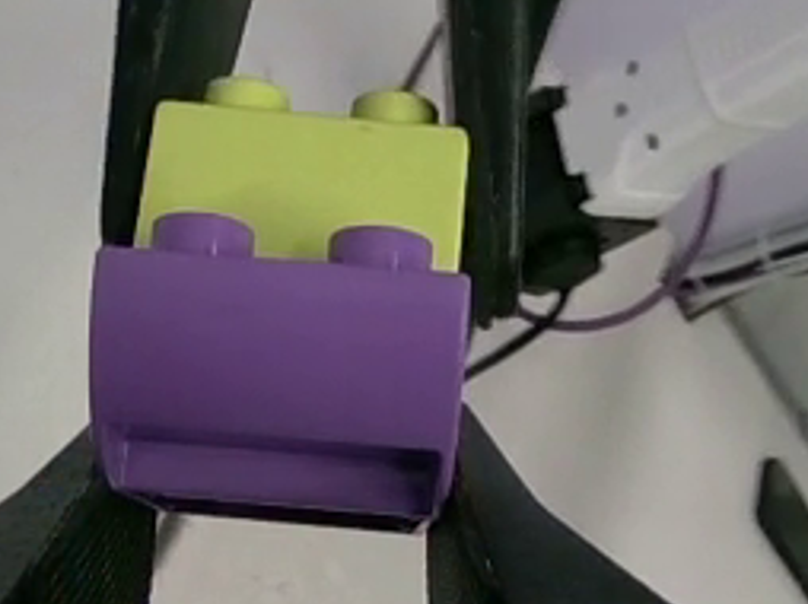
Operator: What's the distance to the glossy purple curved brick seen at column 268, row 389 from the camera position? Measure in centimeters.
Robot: 10.4 cm
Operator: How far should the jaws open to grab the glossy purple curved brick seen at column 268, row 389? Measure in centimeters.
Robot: 3.1 cm
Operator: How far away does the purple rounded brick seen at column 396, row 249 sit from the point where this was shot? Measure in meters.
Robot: 0.108 m
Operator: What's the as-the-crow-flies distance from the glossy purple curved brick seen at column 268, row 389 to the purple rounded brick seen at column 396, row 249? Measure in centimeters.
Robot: 1.6 cm
